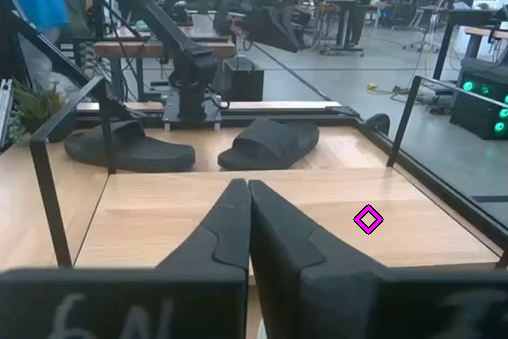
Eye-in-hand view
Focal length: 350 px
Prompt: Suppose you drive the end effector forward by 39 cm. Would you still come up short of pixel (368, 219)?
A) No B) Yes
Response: A

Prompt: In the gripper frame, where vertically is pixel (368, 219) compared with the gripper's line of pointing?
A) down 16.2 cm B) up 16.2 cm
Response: A

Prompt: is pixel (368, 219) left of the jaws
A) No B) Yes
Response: A

